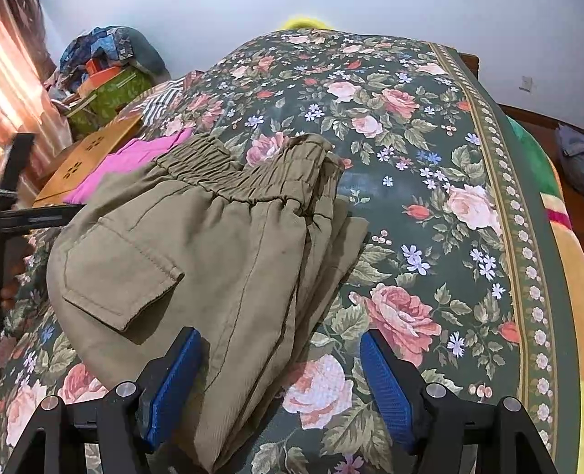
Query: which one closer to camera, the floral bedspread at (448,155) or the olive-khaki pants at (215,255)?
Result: The olive-khaki pants is nearer.
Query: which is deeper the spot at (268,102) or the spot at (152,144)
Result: I'd go with the spot at (152,144).
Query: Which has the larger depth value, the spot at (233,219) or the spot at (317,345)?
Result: The spot at (233,219) lies farther out.
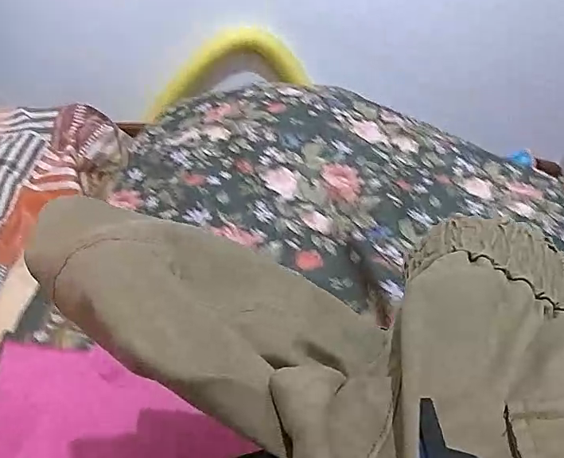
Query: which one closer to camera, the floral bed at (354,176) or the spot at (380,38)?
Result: The floral bed at (354,176) is nearer.
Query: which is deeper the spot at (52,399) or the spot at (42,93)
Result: I'd go with the spot at (42,93).
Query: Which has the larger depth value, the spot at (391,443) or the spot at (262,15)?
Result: The spot at (262,15) lies farther out.
